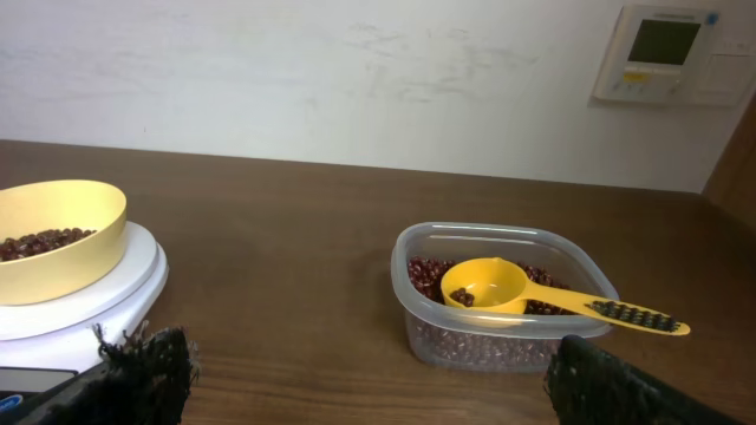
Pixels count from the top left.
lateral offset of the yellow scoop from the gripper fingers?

95 millimeters to the right, approximately.

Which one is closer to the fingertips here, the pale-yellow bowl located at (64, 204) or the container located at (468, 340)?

Pretty sure it's the container.

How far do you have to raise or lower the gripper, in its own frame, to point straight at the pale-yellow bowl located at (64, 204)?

Go 60 millimeters down.

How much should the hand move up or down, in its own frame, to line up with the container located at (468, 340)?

It's 119 millimeters down in the gripper's frame.

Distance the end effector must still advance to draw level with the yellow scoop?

Roughly 192 millimeters ahead of the tips.

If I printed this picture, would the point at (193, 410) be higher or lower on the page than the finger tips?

In the picture, the point at (193, 410) appears lower than the finger tips.

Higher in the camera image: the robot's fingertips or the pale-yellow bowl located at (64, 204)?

In the camera image, the pale-yellow bowl located at (64, 204) appears higher than the robot's fingertips.

